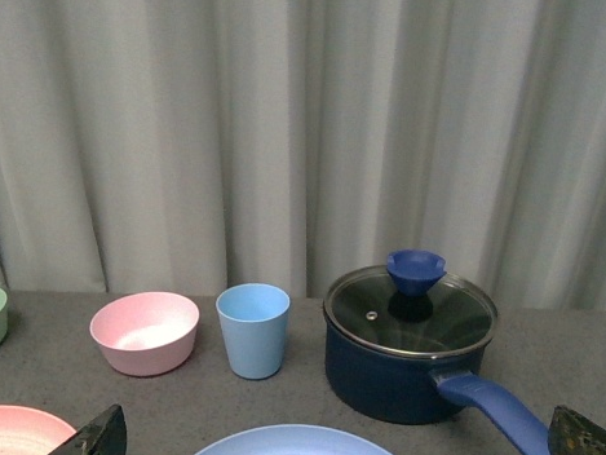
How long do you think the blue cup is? 10.6 cm end to end.
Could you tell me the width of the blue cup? Somewhere near 6.5 cm.
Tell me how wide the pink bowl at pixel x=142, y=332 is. About 11.4 cm, judging by the image.
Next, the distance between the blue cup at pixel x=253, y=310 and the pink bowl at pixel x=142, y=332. 14.6 cm
